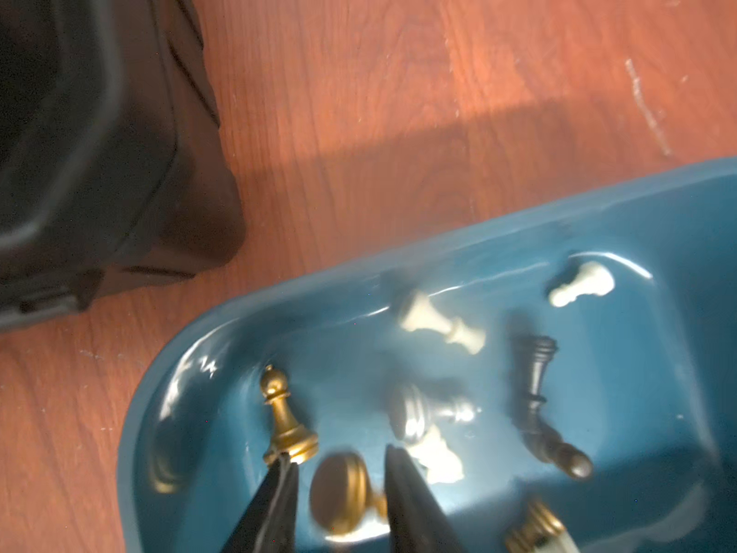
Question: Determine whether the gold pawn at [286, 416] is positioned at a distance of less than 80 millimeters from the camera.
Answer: Nope

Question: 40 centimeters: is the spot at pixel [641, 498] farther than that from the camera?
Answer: Nope

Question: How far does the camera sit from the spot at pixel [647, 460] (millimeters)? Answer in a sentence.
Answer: The spot at pixel [647, 460] lies at roughly 162 millimeters from the camera.

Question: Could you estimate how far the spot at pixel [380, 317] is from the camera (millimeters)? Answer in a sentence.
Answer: The spot at pixel [380, 317] has a depth from the camera of 158 millimeters.

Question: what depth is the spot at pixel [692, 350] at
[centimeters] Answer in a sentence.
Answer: The depth of the spot at pixel [692, 350] is 15.9 centimeters.

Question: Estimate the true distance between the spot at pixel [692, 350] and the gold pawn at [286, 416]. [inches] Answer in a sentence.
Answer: The spot at pixel [692, 350] and the gold pawn at [286, 416] are 7.7 inches apart.

